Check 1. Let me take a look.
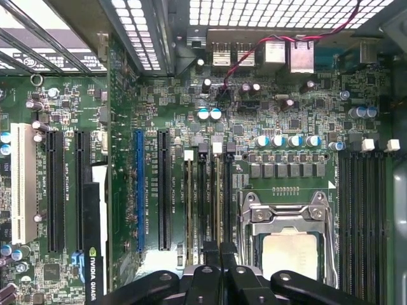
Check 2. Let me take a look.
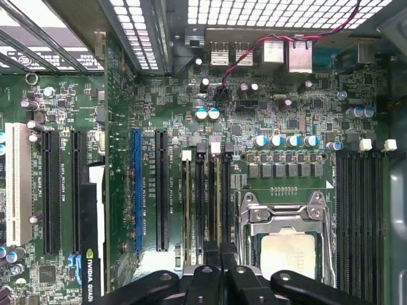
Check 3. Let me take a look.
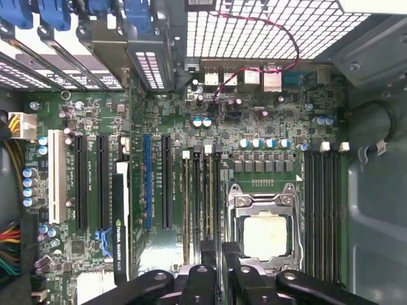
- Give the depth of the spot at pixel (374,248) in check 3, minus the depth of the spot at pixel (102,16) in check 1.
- 4.7 in
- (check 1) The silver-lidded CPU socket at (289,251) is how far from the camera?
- about 7.6 in
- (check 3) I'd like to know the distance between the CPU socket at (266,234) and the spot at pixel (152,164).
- about 5.2 in
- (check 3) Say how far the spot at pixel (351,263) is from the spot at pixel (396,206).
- about 3.4 in
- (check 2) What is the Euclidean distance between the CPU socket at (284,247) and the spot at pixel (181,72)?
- about 6.2 in
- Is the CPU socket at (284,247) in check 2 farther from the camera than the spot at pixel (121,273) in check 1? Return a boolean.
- true
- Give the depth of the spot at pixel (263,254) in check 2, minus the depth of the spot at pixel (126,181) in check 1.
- 1.5 in
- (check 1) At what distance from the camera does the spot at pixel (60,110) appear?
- about 7.5 in
